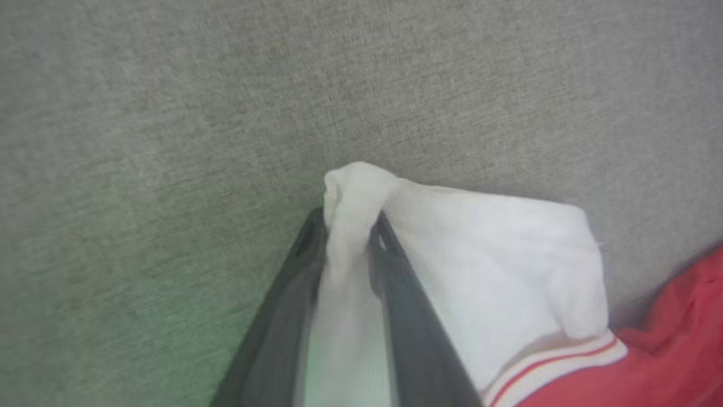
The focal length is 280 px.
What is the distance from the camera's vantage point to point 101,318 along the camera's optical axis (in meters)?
0.08

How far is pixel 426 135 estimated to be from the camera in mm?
89

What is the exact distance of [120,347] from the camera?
7.8 centimetres

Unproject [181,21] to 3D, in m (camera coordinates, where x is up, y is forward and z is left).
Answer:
(0.045, 0.071, 0.047)

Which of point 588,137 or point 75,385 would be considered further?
point 588,137

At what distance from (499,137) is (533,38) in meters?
0.04

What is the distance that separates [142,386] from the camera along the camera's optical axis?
0.08 meters

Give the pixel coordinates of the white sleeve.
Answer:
[508, 271]

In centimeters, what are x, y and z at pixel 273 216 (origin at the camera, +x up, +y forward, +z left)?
(-0.7, 8.2, 2.6)

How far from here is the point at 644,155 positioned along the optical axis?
0.11m

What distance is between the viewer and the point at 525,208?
0.10 meters

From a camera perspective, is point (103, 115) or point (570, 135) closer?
point (103, 115)

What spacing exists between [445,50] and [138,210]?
0.10 meters

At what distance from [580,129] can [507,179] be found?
1.42 inches

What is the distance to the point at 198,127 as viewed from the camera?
75 mm

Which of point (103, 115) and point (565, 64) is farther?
point (565, 64)

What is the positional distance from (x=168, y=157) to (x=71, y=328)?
0.06 m

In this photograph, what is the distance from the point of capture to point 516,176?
0.10m
